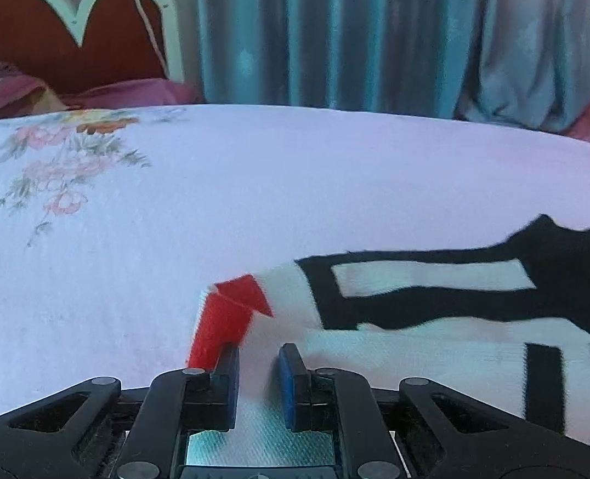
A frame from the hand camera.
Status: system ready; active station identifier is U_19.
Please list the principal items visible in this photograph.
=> Garment, floral sheet, blue-grey drapery, black gripper
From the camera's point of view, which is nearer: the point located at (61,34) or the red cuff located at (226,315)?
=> red cuff
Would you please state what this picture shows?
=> The picture shows a black gripper positioned at a white garment with black stripes and red trim, which is lying on a pale sheet.
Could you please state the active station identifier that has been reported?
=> The active station identifier is U_19.
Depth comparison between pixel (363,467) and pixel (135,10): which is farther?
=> pixel (135,10)
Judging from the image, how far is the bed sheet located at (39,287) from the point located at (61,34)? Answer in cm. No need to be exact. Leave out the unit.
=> 150
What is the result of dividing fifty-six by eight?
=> Fifty-six divided by eight is seven.
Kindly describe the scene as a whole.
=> A white garment with black stripes and red trim lies on a pale sheet that bears a floral print at the left. The black jaws of a gripper extend into view from the bottom edge. Blue-grey fabric hangs in folds in the background, beside a reddish-brown surface with a pale edge.
